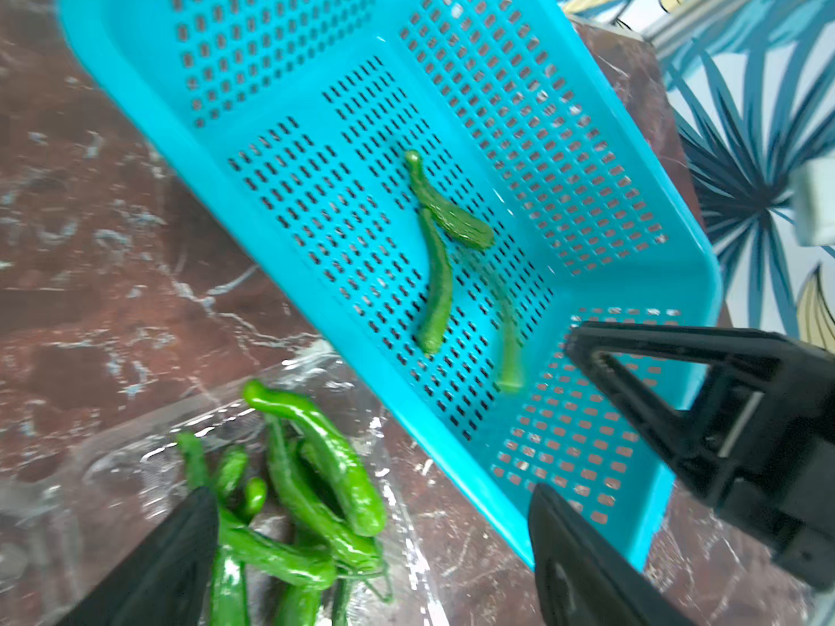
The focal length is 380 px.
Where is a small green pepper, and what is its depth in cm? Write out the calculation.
Pixel: (441, 283)
Edges: (433, 353), (436, 229)
Size in the image = sqrt((436 - 433)^2 + (353 - 229)^2) = 124 px
Physical size ≈ 9.0 cm
Distance = focal length * physical size / size in the image = 380 * 9.0 / 124 = 27.6 cm
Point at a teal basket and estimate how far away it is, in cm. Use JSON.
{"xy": [290, 64], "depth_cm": 25.8}
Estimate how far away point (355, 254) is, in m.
0.274
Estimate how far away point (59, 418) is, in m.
0.190
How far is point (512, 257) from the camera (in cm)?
34.5
